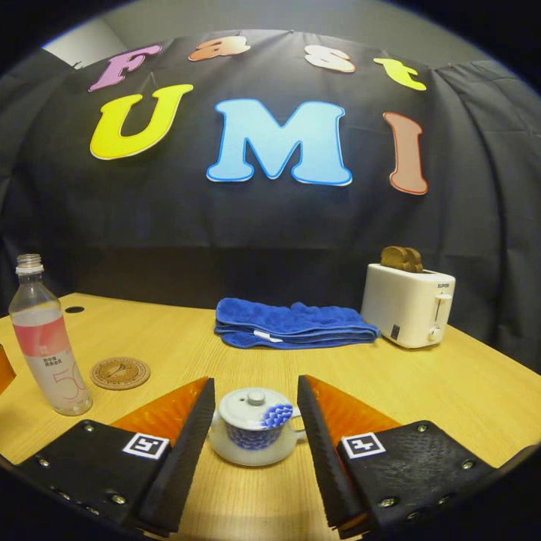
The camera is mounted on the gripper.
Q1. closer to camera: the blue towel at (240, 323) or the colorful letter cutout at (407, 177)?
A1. the blue towel

